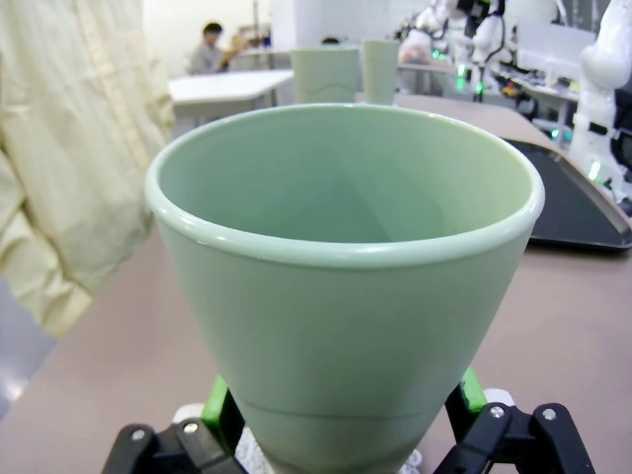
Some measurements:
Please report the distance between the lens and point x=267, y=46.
around 326.4 centimeters

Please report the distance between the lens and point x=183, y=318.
around 25.3 centimeters

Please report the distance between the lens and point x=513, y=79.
around 208.3 centimeters

